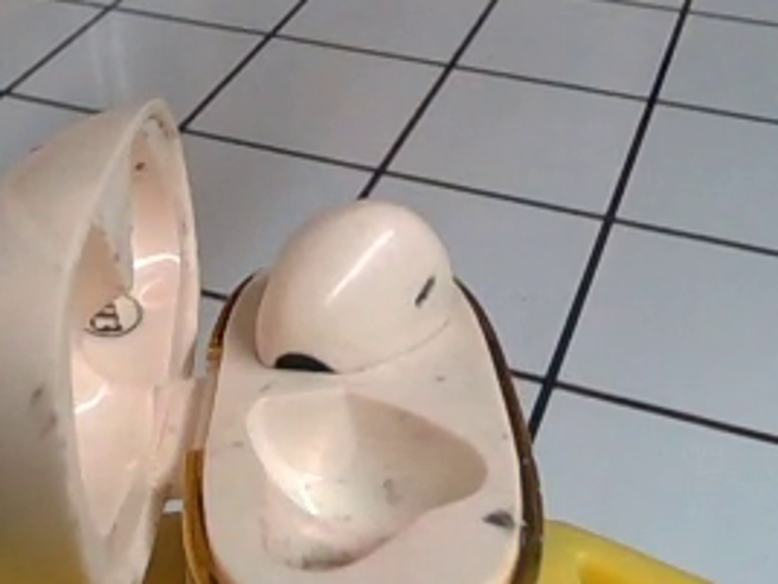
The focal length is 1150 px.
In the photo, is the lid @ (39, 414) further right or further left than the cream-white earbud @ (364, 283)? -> left
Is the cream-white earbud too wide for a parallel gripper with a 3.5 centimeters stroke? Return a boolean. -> False
